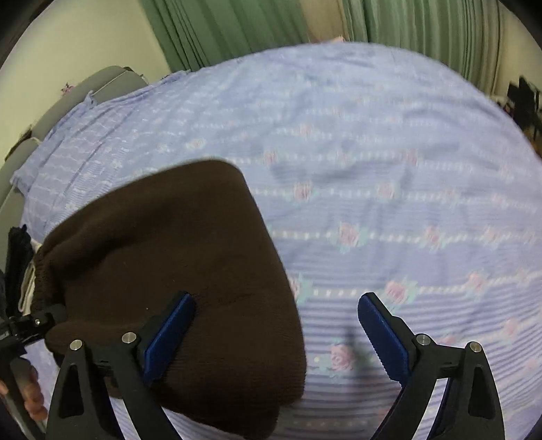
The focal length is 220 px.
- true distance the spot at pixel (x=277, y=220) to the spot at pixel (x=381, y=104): 25.2 cm
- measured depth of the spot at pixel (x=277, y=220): 18.3 cm
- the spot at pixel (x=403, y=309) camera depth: 11.7 cm
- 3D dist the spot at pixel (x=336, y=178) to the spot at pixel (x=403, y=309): 13.0 cm
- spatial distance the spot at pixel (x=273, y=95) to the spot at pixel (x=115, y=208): 31.5 cm
